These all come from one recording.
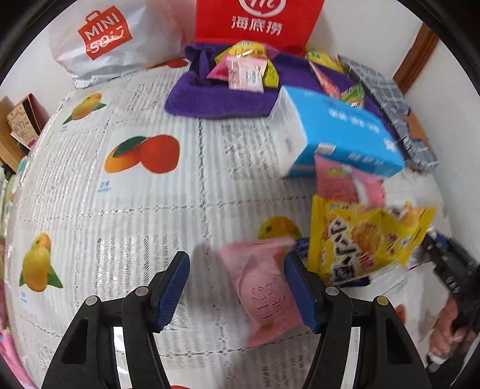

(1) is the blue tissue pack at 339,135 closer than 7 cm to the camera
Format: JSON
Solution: {"result": false}
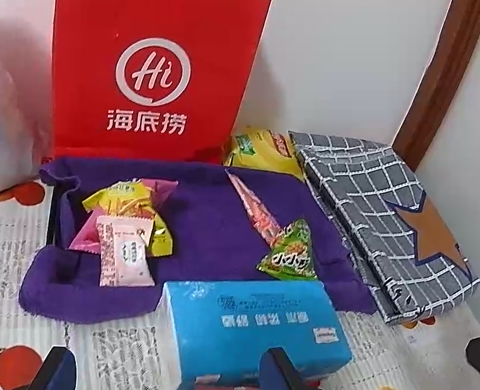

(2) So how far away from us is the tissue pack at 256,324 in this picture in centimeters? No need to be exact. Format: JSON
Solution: {"result_cm": 27}
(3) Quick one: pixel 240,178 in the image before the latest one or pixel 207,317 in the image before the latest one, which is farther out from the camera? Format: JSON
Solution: {"result": "pixel 240,178 in the image before the latest one"}
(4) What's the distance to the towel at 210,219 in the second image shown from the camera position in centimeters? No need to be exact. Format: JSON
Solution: {"result_cm": 44}
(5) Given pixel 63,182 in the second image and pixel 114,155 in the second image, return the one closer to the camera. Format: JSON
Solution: {"result": "pixel 63,182 in the second image"}
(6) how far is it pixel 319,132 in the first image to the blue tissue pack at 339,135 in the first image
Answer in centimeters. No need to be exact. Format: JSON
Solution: {"result_cm": 2}
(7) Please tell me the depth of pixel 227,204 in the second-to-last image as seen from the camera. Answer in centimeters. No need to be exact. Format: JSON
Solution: {"result_cm": 16}
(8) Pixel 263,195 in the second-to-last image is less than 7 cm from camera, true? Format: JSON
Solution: {"result": false}
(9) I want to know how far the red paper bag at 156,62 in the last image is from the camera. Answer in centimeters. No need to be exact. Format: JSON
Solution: {"result_cm": 38}
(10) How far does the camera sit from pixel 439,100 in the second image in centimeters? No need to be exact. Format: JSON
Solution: {"result_cm": 66}
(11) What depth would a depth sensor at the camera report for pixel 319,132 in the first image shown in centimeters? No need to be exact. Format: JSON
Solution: {"result_cm": 13}
